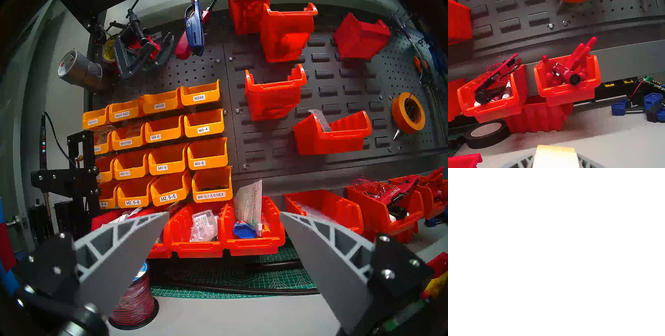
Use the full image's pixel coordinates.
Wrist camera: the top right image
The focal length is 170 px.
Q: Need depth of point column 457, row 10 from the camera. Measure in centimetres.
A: Depth: 35.8 cm.
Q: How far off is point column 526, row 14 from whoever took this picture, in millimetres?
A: 439 mm from the camera.
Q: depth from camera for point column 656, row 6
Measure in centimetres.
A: Roughly 42.9 cm from the viewpoint.
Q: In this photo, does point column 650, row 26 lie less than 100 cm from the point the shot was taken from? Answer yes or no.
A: yes
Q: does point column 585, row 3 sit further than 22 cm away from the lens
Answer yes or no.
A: yes
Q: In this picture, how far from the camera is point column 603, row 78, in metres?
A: 0.438 m.
